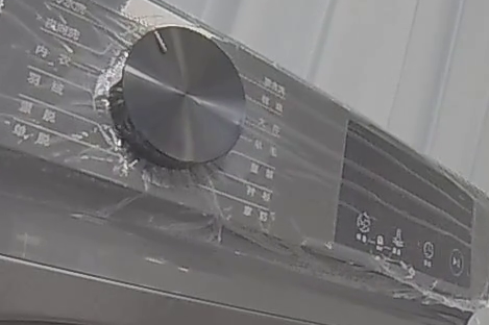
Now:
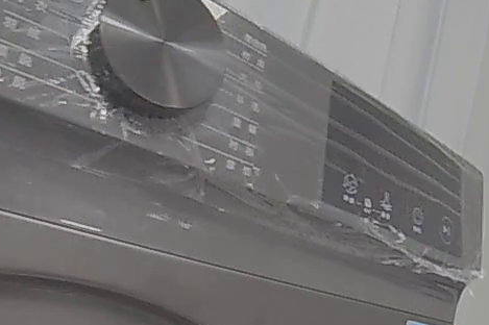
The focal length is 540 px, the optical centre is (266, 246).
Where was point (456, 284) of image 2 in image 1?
[463, 314]
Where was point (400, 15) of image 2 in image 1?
[417, 22]
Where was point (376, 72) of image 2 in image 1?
[391, 79]
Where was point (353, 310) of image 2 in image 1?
out of view
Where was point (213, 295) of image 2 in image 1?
out of view
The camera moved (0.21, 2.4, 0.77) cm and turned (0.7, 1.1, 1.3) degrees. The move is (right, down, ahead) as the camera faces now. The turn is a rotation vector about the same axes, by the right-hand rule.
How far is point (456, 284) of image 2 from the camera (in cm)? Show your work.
Same point in image 1: (463, 314)
Lens distortion: too large to triangulate
Estimated depth ≈ 39.0 cm
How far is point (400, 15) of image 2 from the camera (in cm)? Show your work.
Same point in image 1: (417, 22)
Lens distortion: too large to triangulate
Estimated depth ≈ 113.6 cm
